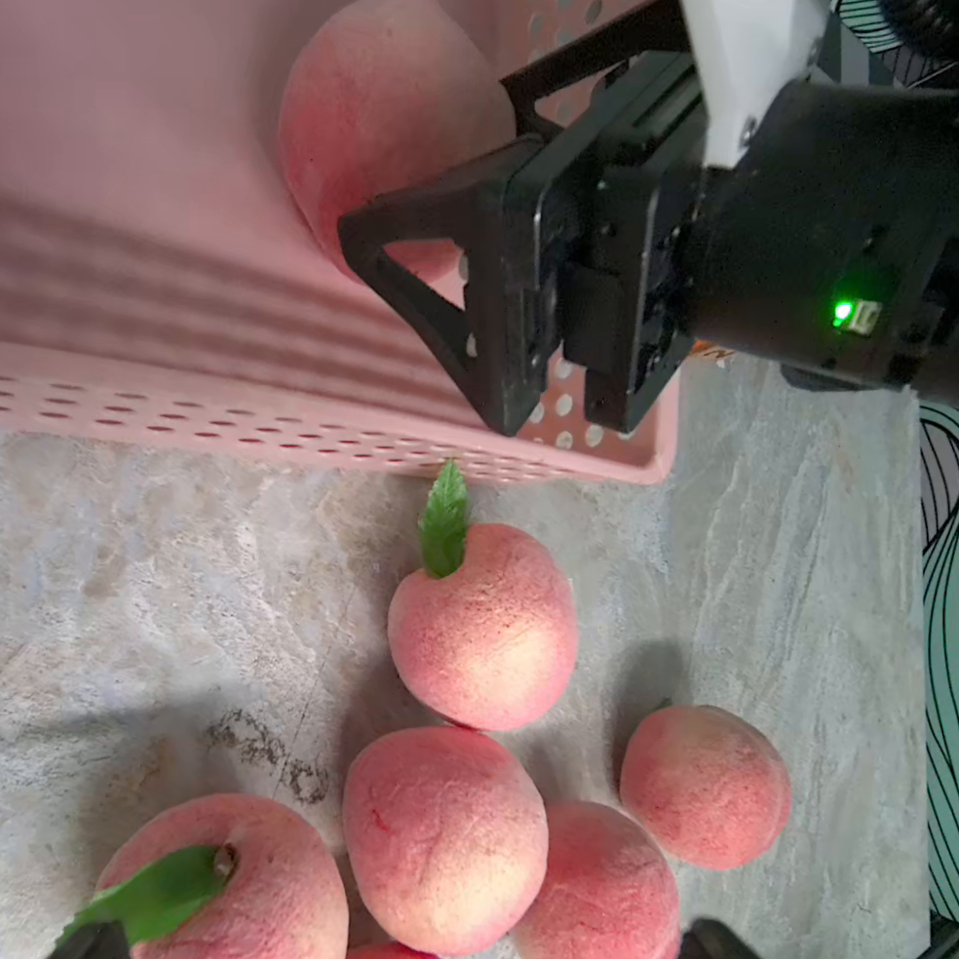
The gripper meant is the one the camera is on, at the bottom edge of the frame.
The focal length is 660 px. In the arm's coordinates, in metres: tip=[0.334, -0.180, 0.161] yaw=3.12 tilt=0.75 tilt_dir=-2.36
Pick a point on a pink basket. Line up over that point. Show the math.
Pink basket: pixel (105, 289)
Going straight down, the gripper lands at: (153, 753)
Offset right in the picture ≈ -0.018 m
Offset up in the picture ≈ 0.144 m
Picture right, in the arm's axes = (cos(yaw), sin(yaw)) = (cos(3.12), sin(3.12)) = (-1.000, 0.022)
Picture up, in the arm's axes = (-sin(yaw), cos(yaw)) = (-0.022, -1.000)
Move = offset right × picture right + offset up × picture up = -0.018 × (-1.000, 0.022) + 0.144 × (-0.022, -1.000) = (0.015, -0.144) m
New position = tip + move = (0.334, -0.180) + (0.015, -0.144) = (0.349, -0.324) m
Length of the move = √(0.015² + (-0.144)²) = 0.145 m
Lined up before moving (within 0.02 m)? 0.145 ≥ 0.02, so no
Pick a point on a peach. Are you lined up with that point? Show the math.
Peach: pixel (442, 805)
Going straight down, the gripper lands at: (153, 753)
Offset right in the picture ≈ 0.081 m
Offset up in the picture ≈ -0.016 m
Picture right, in the arm's axes = (cos(yaw), sin(yaw)) = (cos(3.12), sin(3.12)) = (-1.000, 0.022)
Picture up, in the arm's axes = (-sin(yaw), cos(yaw)) = (-0.022, -1.000)
Move = offset right × picture right + offset up × picture up = 0.081 × (-1.000, 0.022) + (-0.016) × (-0.022, -1.000) = (-0.081, 0.018) m
New position = tip + move = (0.334, -0.180) + (-0.081, 0.018) = (0.253, -0.162) m
Length of the move = √((-0.081)² + 0.018²) = 0.083 m
Lined up (within 0.02 m)? 0.083 ≥ 0.02, so no
